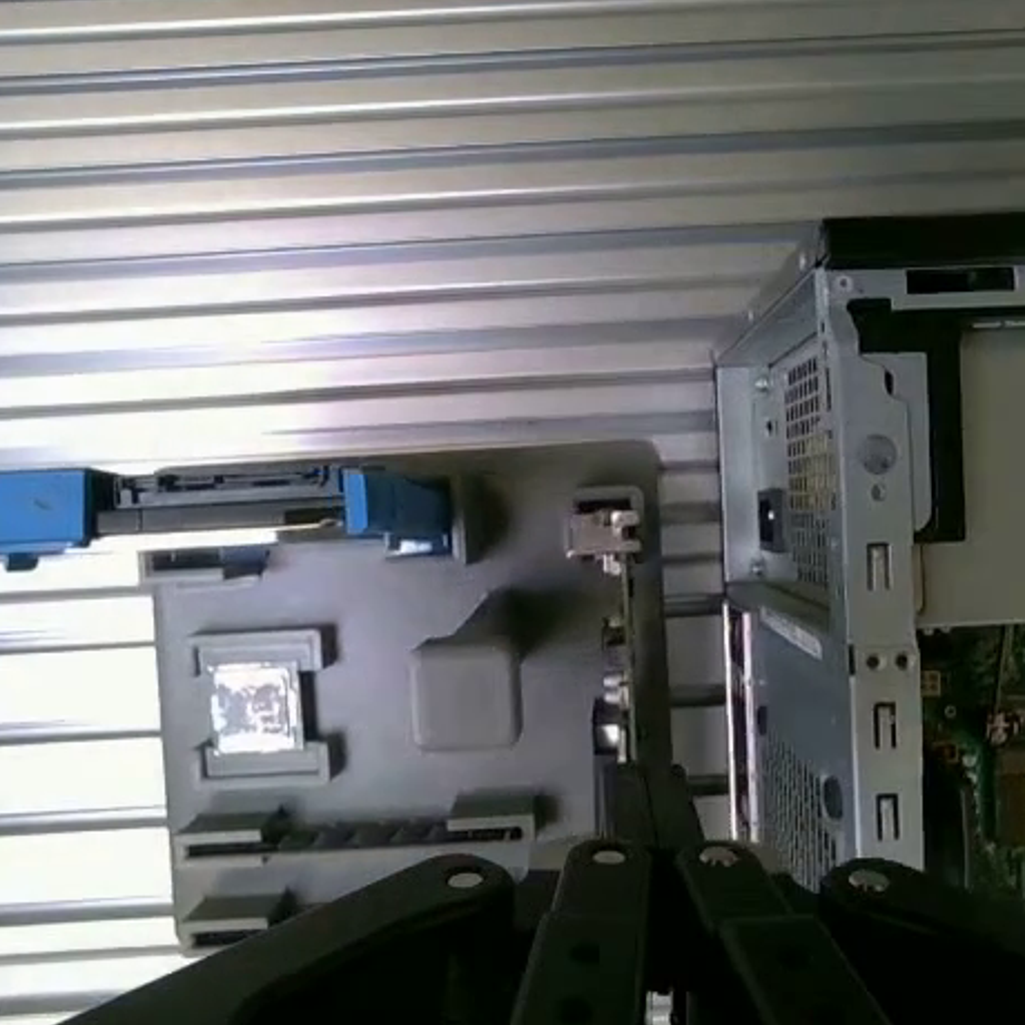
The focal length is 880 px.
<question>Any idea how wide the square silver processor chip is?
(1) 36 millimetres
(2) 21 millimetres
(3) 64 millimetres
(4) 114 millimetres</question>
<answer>(1)</answer>
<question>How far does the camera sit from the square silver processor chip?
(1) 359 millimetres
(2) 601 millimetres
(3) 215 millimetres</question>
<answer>(1)</answer>
